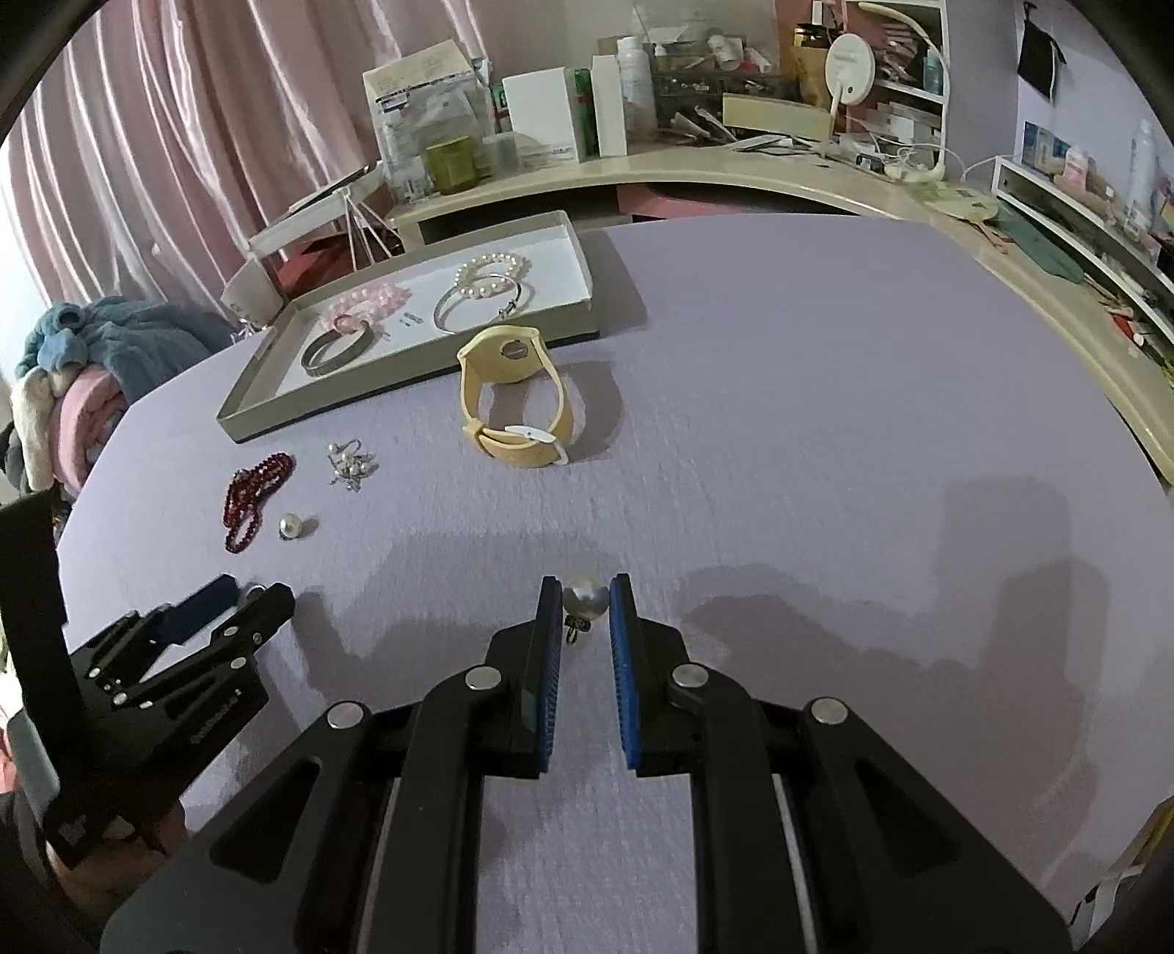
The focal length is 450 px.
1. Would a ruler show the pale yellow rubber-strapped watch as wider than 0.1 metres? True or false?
false
